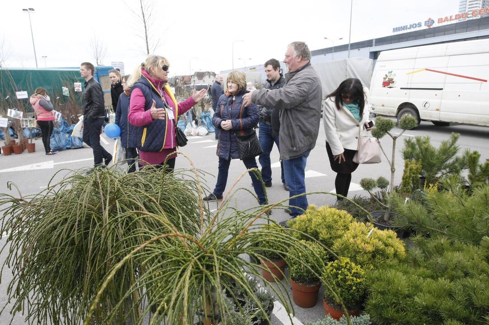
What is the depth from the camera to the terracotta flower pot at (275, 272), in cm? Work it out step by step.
Opposite edges: (261, 265), (285, 265)
Actual size across the line of sight: about 20.2 cm
Size in pixels = 285 - 261 = 24 px
Focal length: about 310 px
Depth = focal length * actual size / size in pixels = 310 * 20.2 / 24 = 260.9 cm
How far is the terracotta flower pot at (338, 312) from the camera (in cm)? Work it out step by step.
Opposite edges: (323, 302), (358, 314)
Actual size across the line of sight: about 24.7 cm
Size in pixels = sqrt((358 - 323)^2 + (314 - 302)^2) = 37 px
Depth = focal length * actual size / size in pixels = 310 * 24.7 / 37 = 206.9 cm
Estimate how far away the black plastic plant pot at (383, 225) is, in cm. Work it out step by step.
Opposite edges: (370, 214), (404, 230)
Actual size across the line of sight: about 34.8 cm
Size in pixels = sqrt((404 - 370)^2 + (230 - 214)^2) = 38 px
Depth = focal length * actual size / size in pixels = 310 * 34.8 / 38 = 283.9 cm
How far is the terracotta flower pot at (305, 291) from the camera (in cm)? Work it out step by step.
Opposite edges: (291, 285), (320, 285)
Actual size across the line of sight: about 22.1 cm
Size in pixels = 320 - 291 = 29 px
Depth = focal length * actual size / size in pixels = 310 * 22.1 / 29 = 236.2 cm
